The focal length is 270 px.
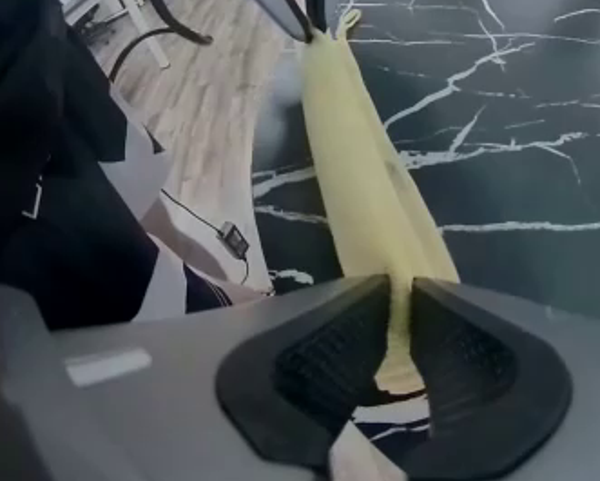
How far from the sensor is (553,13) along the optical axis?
14.3cm

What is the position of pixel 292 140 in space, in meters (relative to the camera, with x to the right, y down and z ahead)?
(-0.008, -0.070, 0.195)

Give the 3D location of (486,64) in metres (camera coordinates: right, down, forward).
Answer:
(0.150, -0.142, 0.157)

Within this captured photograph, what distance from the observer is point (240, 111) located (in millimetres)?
1334

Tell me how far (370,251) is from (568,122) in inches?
6.69

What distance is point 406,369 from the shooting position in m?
0.128

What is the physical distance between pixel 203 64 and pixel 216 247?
52.39 inches

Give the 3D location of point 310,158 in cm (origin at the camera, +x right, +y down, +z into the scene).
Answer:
(0.6, -5.4, 18.4)

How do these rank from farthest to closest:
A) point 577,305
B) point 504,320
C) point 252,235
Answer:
point 252,235 > point 577,305 > point 504,320

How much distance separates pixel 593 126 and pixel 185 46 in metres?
2.540

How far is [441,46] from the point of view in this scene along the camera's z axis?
18.0cm

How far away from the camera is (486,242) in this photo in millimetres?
125

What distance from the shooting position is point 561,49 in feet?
0.427

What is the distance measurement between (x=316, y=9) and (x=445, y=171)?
0.171 metres

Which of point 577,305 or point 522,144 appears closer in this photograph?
point 577,305

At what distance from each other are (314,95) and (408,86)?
0.078 m

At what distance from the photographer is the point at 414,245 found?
127 mm

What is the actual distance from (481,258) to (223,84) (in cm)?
171.0

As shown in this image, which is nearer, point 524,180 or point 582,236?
point 582,236

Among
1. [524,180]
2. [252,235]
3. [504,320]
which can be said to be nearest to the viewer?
[504,320]

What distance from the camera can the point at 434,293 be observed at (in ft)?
0.319

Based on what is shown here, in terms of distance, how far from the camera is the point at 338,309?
0.302 feet

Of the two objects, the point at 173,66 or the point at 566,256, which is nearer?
the point at 566,256
